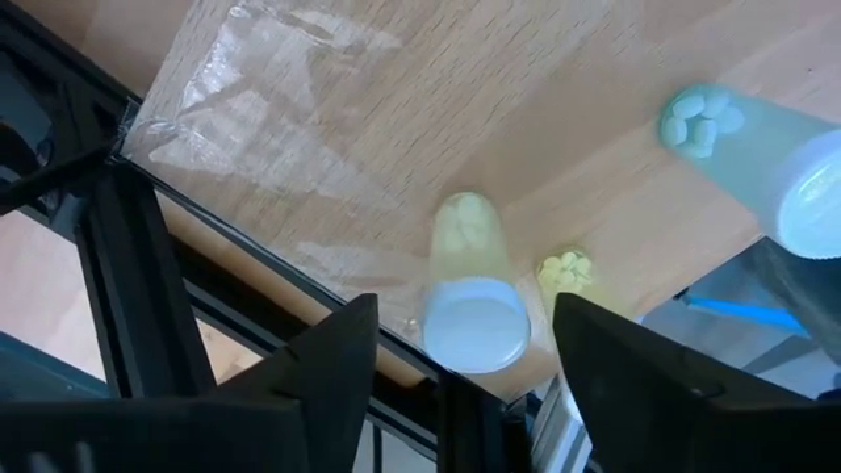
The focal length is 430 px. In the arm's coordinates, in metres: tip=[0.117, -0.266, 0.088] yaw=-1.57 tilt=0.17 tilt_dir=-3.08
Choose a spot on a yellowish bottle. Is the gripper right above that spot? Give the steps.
Yellowish bottle: at (477, 326)
Spot straight below the gripper: (463, 314)
Offset right in the picture: about 0.003 m
Offset up in the picture: about 0.000 m
Picture right, in the arm's axes = (cos(yaw), sin(yaw)) = (cos(-1.57), sin(-1.57)) = (0.001, -1.000)
Picture up, in the arm's axes = (-sin(yaw), cos(yaw)) = (1.000, 0.001)
Move = offset right * picture right + offset up * picture up = 0.003 * (0.001, -1.000) + 0.000 * (1.000, 0.001) = (0.000, -0.003) m
Target = tip + move = (0.117, -0.266) + (0.000, -0.003) = (0.117, -0.269) m
Distance to move = sqrt(0.000^2 + (-0.003)^2) = 0.003 m
Lined up (within 0.02 m)? 0.003 < 0.02, so yes
